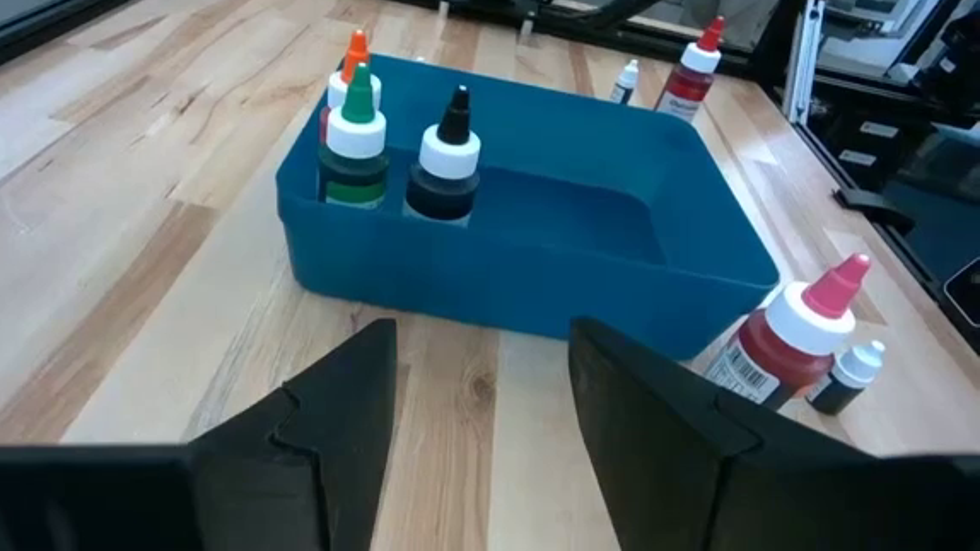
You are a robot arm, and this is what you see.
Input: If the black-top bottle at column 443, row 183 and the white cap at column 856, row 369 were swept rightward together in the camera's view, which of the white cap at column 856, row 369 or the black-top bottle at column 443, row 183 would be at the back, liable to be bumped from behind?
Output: the black-top bottle
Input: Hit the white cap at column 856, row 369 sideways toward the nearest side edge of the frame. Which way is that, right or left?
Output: right
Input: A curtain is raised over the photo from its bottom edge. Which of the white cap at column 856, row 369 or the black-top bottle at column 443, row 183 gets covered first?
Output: the white cap
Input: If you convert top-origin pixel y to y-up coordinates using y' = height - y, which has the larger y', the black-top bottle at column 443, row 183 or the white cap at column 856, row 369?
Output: the black-top bottle
